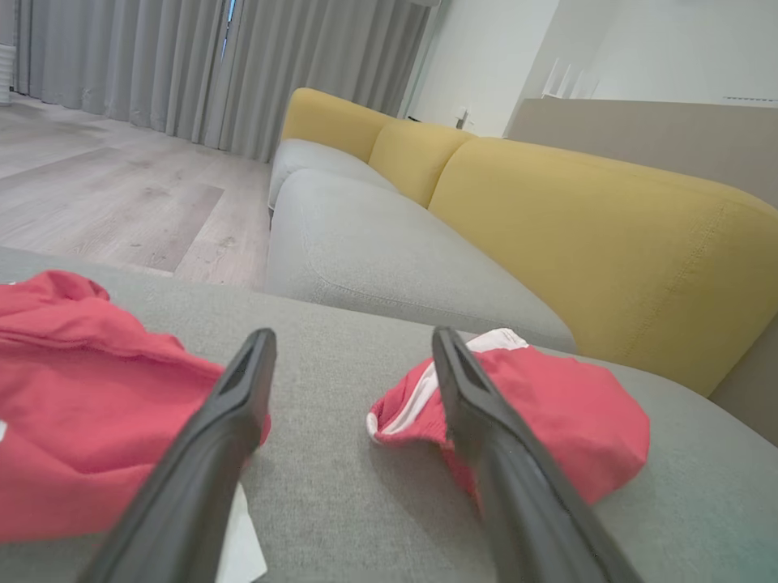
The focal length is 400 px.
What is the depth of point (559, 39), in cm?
162.9
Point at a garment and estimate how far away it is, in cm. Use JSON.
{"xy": [17, 402], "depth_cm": 13.7}
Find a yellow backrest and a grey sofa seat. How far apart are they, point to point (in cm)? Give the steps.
Yellow backrest: at (651, 252), depth ≈ 70.4 cm
Grey sofa seat: at (367, 256), depth ≈ 69.2 cm
Difference across the image ≈ 51.8 cm
Depth difference = 70.4 - 69.2 = 1.2 cm
Total distance = √(difference across the image² + depth difference²) = √(51.8² + 1.2²) = 51.8 cm
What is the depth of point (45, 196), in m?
1.368
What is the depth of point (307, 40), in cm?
304.8
